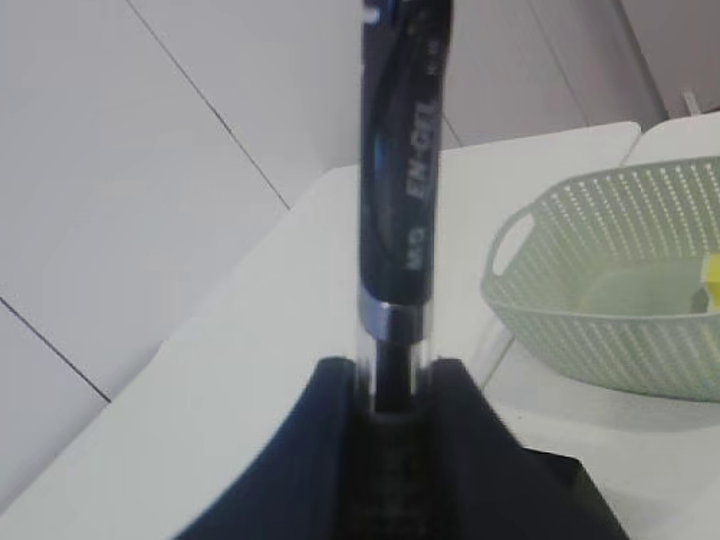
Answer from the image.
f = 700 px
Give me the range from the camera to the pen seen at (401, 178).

About 8.8 centimetres.

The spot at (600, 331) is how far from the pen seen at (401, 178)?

Close to 38.6 centimetres.

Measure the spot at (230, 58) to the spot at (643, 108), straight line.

About 122.1 centimetres, straight-line.

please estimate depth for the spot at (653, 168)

Roughly 52.3 centimetres from the viewpoint.

